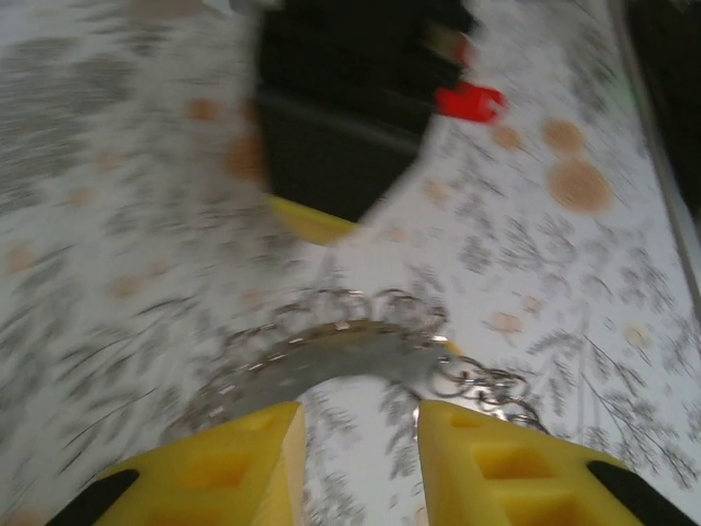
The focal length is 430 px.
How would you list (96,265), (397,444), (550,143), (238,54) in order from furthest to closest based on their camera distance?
(238,54), (550,143), (96,265), (397,444)

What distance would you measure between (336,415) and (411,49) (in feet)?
0.513

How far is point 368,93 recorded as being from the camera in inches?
5.09

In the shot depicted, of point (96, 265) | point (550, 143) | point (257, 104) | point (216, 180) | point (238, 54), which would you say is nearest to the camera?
point (257, 104)

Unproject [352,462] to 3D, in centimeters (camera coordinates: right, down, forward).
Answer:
(-0.1, 9.0, 19.2)

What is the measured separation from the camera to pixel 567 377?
0.211m

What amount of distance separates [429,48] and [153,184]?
196mm

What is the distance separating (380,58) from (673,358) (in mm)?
213

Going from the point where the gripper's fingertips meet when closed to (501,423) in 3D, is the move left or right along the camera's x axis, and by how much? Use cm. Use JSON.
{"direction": "right", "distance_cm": 2.5}

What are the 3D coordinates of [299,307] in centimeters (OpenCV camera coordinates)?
(-2.9, 2.3, 22.3)

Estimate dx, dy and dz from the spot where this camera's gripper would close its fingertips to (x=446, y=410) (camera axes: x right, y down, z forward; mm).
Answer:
(16, -6, -11)

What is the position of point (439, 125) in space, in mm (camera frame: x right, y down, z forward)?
(57, -92, 282)

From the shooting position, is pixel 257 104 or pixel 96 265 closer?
pixel 257 104

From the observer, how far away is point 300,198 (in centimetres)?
14.8

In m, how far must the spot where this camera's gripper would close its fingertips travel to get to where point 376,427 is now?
0.113

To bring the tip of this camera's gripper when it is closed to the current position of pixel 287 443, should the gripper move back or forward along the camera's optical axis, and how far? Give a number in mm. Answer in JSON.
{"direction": "back", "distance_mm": 20}

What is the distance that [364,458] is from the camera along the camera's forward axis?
0.192m

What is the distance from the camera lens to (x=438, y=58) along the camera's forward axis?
12.2cm

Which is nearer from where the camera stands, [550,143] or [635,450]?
[635,450]

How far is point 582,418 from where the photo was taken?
0.203m

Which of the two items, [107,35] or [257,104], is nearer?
[257,104]

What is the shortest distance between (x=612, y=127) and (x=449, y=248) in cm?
15.4

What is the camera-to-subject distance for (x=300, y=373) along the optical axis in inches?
8.21

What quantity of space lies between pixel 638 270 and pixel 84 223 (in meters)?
0.316

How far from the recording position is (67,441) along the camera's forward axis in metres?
0.192

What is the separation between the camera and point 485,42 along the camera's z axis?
32.0cm

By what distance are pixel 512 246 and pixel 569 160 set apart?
79 millimetres
